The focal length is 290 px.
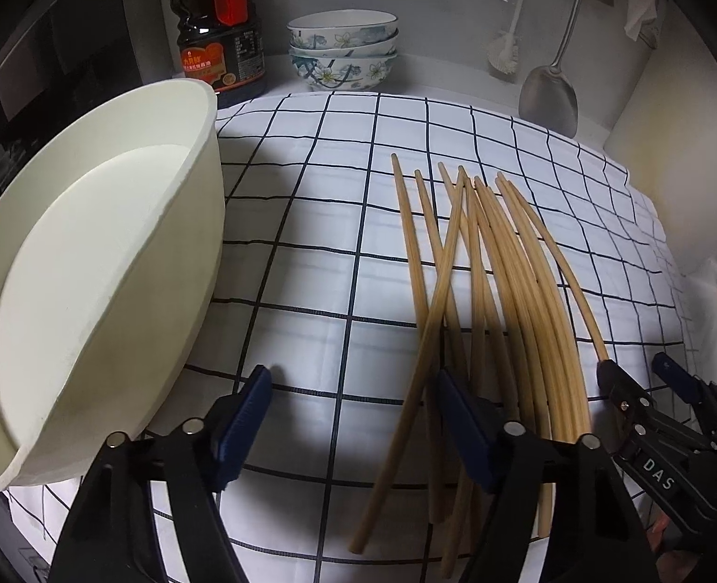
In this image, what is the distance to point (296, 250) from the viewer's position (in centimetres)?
15.9

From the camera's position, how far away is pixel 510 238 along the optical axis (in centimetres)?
17.2

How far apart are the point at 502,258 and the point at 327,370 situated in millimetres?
125

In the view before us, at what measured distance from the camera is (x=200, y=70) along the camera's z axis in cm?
20.7

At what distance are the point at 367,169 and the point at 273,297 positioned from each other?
4.74 inches

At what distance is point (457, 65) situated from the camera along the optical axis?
287 millimetres

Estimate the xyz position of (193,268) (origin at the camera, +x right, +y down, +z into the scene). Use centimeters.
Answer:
(-6.3, -0.9, 9.7)

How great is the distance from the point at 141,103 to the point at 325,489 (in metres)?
0.292

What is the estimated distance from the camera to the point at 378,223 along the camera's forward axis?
6.83 inches

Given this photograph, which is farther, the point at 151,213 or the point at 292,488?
the point at 292,488

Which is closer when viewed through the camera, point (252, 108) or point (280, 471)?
point (280, 471)

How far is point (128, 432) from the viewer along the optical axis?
76 millimetres

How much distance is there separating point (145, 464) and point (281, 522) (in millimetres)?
67

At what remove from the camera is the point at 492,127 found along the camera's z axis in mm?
231

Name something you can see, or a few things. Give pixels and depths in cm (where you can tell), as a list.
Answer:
- white brush (504,53)
- dark sauce bottle (220,43)
- cream bin (96,273)
- bamboo chopsticks (504,283): 15.5 cm

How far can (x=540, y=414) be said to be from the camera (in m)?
0.117

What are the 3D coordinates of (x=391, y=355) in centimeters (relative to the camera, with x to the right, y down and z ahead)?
(1.5, 3.0, 13.3)

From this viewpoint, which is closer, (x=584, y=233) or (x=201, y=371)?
(x=201, y=371)
